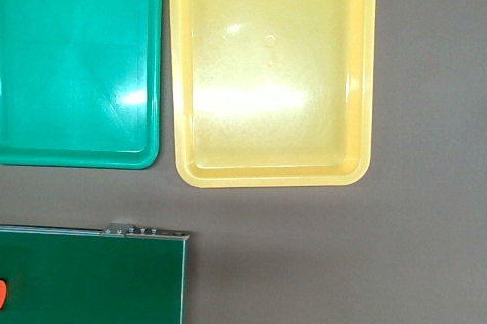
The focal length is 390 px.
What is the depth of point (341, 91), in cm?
54.2
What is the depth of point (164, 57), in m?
0.536
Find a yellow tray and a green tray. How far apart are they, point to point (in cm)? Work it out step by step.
Yellow tray: pixel (273, 26), depth ≈ 53.2 cm
Green tray: pixel (109, 284), depth ≈ 51.8 cm
Difference across the image ≈ 41.2 cm
Depth difference = 53.2 − 51.8 = 1.4 cm
Distance = √(difference across the image² + depth difference²) = √(41.2² + 1.4²) = 41.2 cm
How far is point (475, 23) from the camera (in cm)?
52.7
